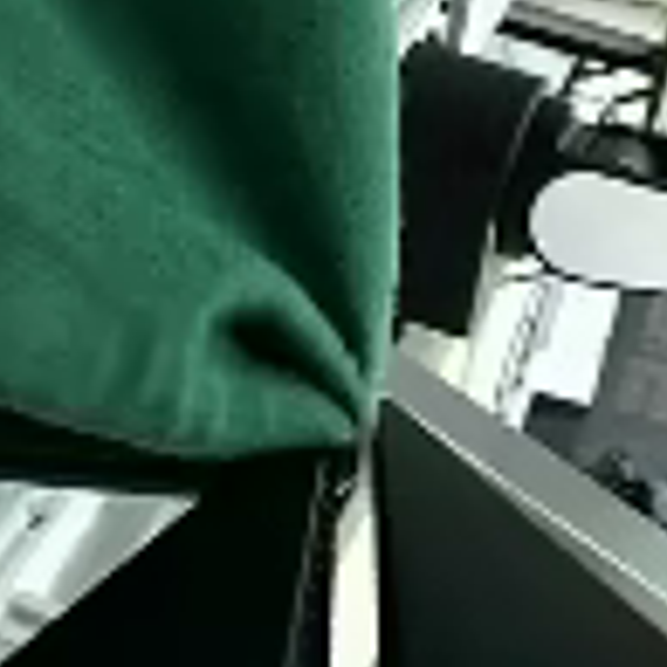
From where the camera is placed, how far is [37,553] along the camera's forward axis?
1.814 feet

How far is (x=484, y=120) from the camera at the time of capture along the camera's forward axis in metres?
0.762

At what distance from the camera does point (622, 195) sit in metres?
0.746

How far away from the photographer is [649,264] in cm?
76.2

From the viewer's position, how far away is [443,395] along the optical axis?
631 millimetres

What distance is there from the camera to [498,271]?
2.691 ft

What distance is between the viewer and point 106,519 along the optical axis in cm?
62.5

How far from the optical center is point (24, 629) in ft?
1.735

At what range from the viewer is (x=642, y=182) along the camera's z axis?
74.2 centimetres
